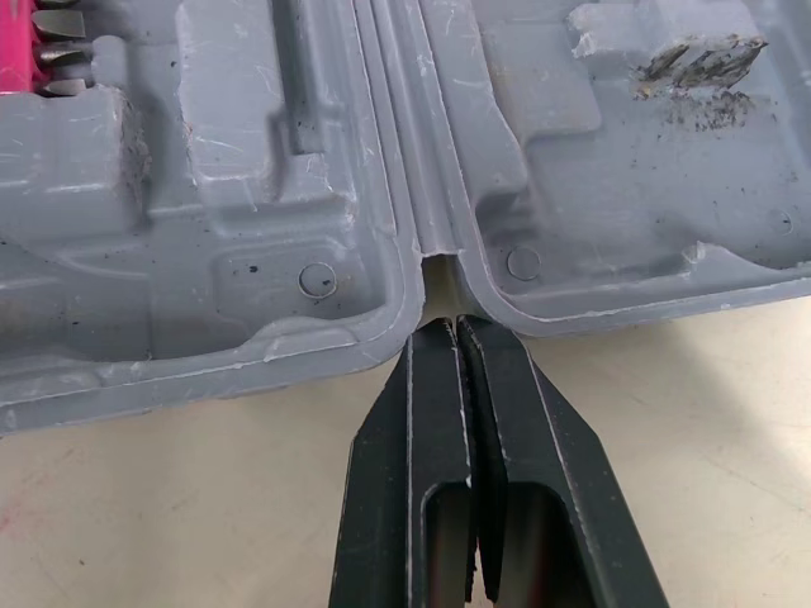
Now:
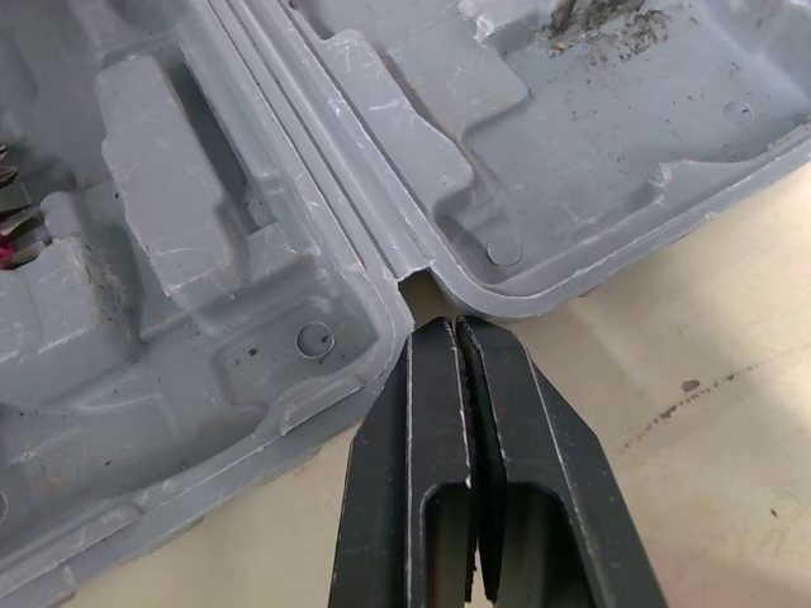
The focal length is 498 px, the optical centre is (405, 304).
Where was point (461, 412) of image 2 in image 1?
on the gripper
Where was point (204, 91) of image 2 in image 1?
out of view
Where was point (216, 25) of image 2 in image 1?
out of view
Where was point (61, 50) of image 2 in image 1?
out of view
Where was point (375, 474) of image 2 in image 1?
on the gripper
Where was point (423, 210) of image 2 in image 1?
moved
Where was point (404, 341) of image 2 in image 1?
moved
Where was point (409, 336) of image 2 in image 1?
moved
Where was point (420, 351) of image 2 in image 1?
on the gripper
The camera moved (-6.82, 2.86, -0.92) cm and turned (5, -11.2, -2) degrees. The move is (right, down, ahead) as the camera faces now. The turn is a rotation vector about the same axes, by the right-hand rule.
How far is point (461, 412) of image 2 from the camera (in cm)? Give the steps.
Match in image 1: it moves with the camera, so can't triangulate
Depth by eye ≈ 6.8 cm
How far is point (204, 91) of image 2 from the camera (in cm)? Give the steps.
Match in image 1: out of view, so can't triangulate
Depth by eye ≈ 11.6 cm
